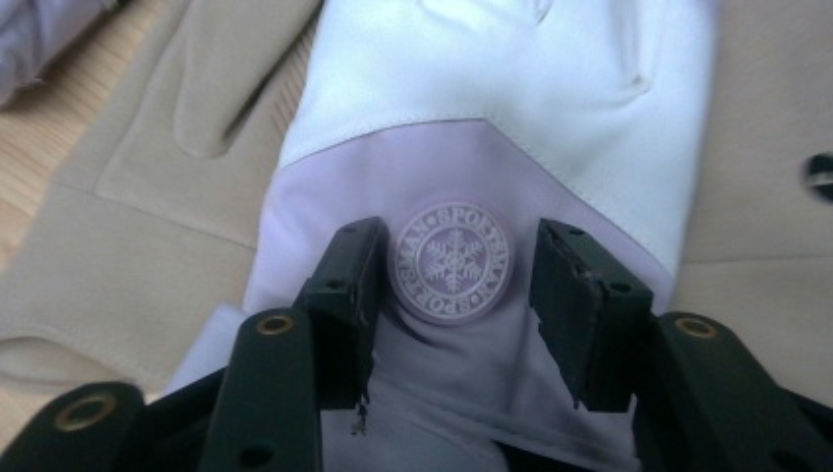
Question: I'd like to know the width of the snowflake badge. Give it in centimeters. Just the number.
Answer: 2.7

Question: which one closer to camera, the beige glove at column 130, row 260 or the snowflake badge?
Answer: snowflake badge

